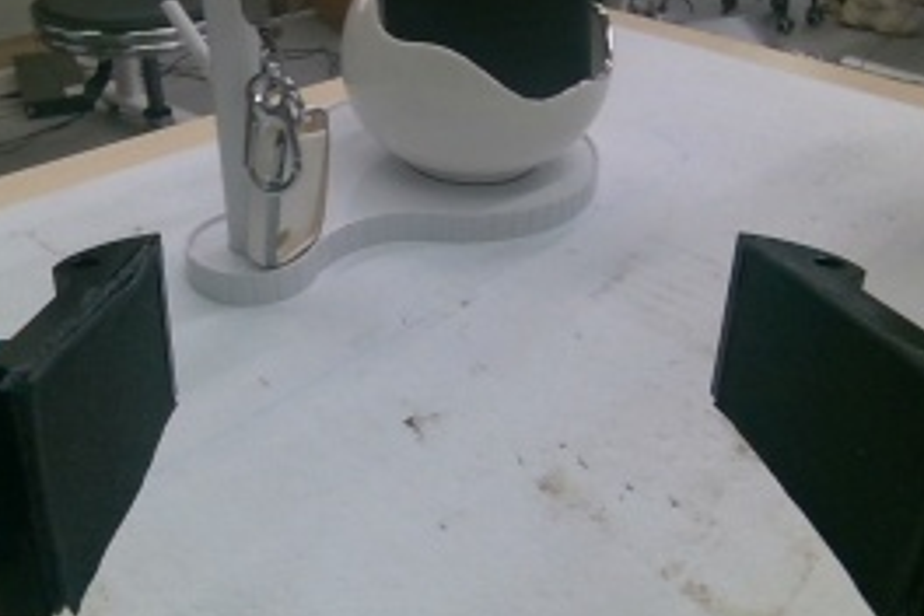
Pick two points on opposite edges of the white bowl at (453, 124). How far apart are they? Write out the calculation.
Actual span ≈ 12.3 cm
Opposite edges: (344, 58), (597, 113)
Span in pixels = √((597 − 344)² + (113 − 58)²) = 259 px
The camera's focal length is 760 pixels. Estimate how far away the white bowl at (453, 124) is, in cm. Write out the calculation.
Depth = focal length × actual span / span in pixels = 760 × 12.3 / 259 = 36.1 cm
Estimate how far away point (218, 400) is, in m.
0.273
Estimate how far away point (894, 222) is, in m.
0.393
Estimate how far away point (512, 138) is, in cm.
35.0
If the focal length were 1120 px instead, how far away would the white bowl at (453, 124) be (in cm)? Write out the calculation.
Depth = focal length × actual span / span in pixels = 1120 × 12.3 / 259 = 53.2 cm
